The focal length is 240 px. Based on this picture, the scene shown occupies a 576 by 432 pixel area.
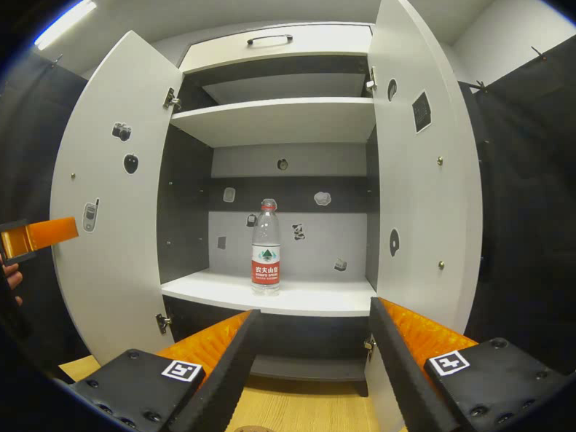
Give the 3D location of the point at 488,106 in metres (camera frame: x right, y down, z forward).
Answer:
(1.011, -0.631, 0.718)

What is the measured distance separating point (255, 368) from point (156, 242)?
481mm

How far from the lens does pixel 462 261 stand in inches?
5.52

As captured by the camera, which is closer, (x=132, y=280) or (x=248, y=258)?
(x=132, y=280)

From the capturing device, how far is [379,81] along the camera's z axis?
366 millimetres

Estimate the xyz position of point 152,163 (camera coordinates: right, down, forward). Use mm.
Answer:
(-319, -134, 465)

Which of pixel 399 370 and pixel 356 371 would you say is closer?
pixel 399 370

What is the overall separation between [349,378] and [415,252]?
19.88 inches

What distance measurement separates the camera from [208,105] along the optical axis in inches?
25.50

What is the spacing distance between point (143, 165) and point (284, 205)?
0.446 metres

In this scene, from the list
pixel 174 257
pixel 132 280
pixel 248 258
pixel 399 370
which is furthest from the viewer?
pixel 248 258

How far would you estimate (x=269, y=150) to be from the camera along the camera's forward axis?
74.4 cm

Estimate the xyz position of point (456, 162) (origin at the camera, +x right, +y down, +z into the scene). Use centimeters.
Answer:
(13.7, -4.9, 14.9)

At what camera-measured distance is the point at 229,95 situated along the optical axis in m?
0.656

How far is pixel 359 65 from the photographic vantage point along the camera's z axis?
0.470 metres

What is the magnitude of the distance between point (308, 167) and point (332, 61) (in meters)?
0.380

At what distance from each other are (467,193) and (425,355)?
0.447 ft

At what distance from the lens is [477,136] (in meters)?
0.773

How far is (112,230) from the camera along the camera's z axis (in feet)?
1.177

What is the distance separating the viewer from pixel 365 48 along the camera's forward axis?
407 millimetres

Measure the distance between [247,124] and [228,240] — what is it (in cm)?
43.2

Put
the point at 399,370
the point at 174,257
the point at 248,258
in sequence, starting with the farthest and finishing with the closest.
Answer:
the point at 248,258 → the point at 174,257 → the point at 399,370

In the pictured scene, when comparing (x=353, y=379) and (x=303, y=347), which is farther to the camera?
(x=303, y=347)
